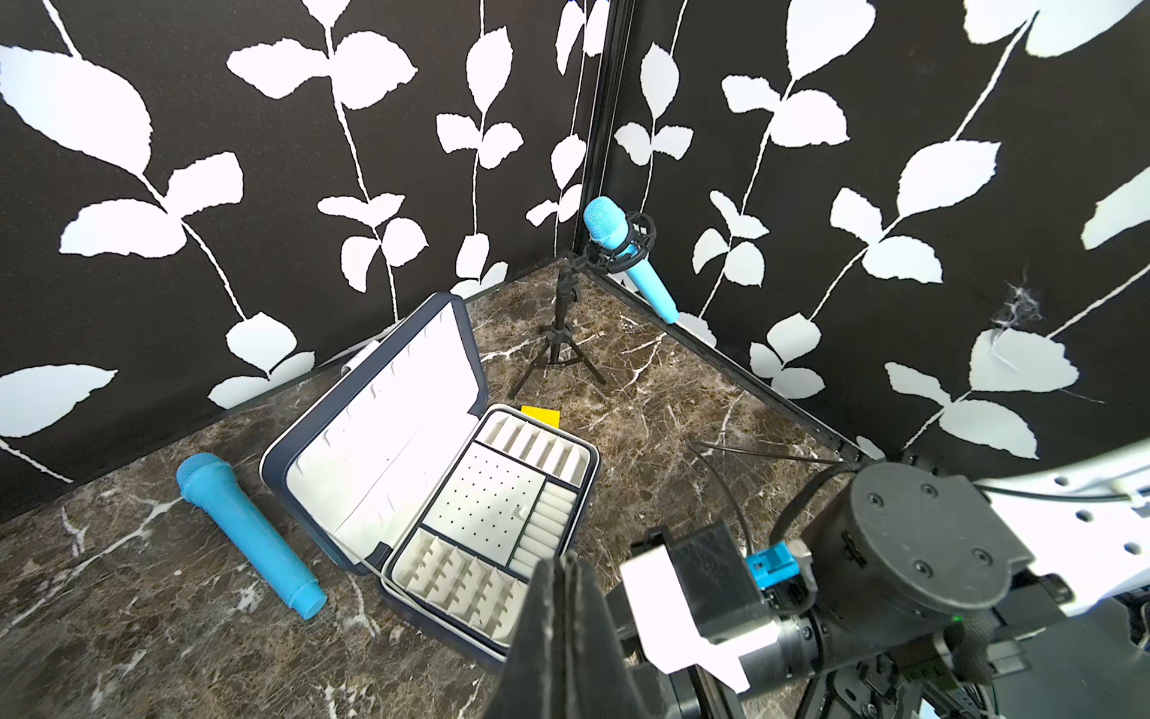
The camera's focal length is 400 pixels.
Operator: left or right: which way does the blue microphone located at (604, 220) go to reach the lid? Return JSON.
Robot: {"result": "left"}
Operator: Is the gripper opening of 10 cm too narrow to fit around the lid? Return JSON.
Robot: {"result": true}
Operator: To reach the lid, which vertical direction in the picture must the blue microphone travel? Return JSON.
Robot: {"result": "down"}
